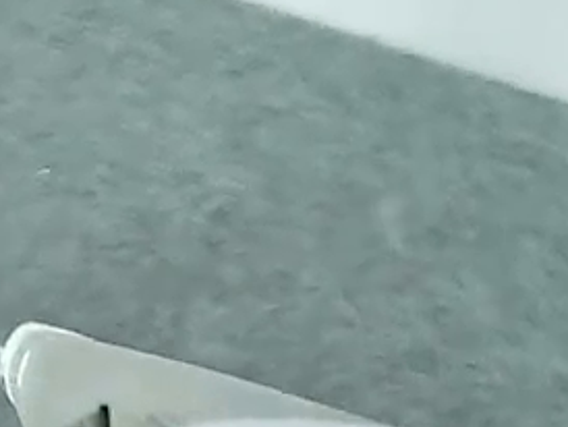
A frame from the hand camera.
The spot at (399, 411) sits 36.1 cm from the camera.
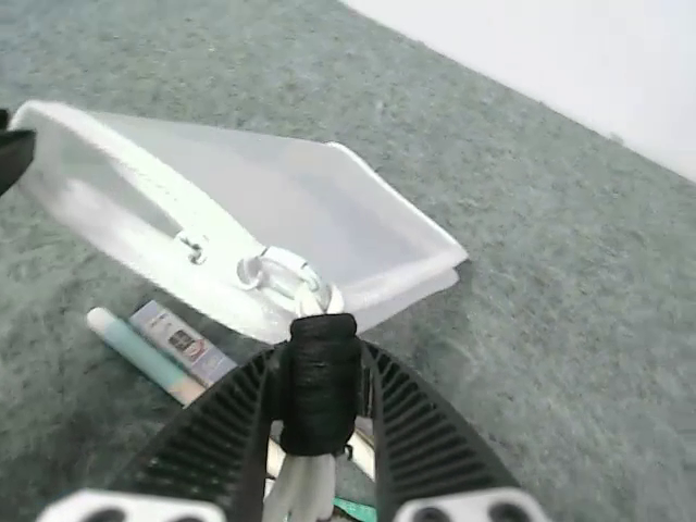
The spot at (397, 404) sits 10.7 cm from the camera.
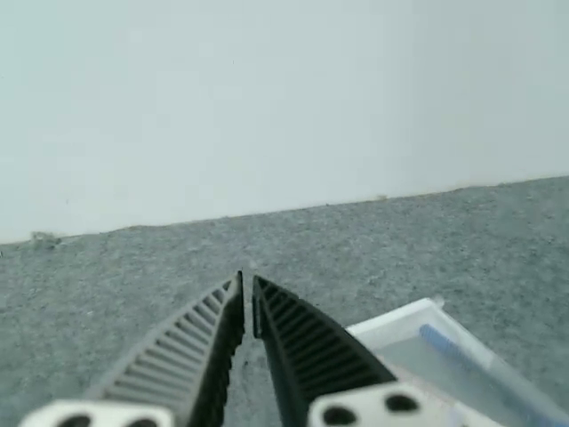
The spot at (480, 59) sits 40.2 cm from the camera.
